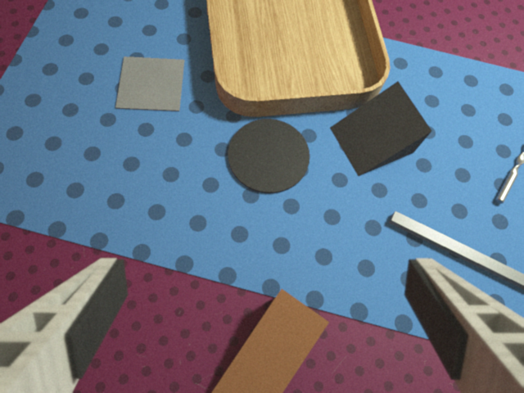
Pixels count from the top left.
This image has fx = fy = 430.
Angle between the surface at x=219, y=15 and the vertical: 90°
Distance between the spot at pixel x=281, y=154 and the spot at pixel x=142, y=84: 17.9 centimetres
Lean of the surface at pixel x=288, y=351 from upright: 73°
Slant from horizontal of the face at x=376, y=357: 0°
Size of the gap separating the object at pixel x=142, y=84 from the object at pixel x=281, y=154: 6.9 centimetres
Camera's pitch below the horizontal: 68°
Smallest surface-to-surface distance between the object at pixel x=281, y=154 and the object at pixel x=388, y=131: 3.4 centimetres
